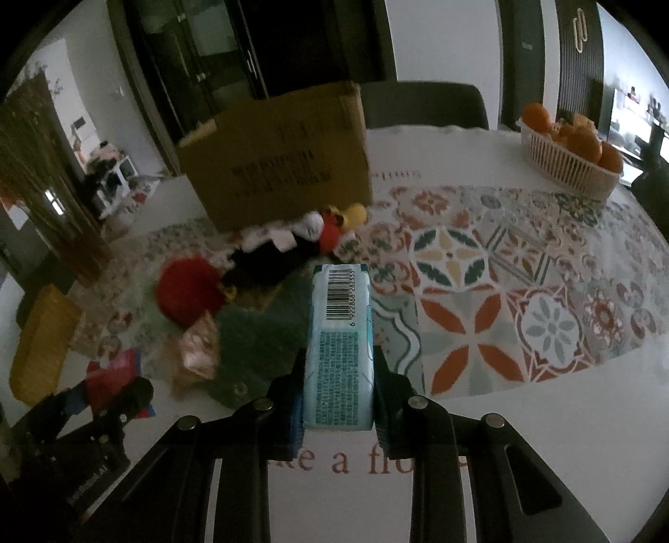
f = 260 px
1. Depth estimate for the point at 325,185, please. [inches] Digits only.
11.9
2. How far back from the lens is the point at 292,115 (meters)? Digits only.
0.225
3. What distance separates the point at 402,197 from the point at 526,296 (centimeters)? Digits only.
21.0
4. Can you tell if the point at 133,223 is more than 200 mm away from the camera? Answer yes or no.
yes
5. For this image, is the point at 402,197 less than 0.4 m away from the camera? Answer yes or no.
yes
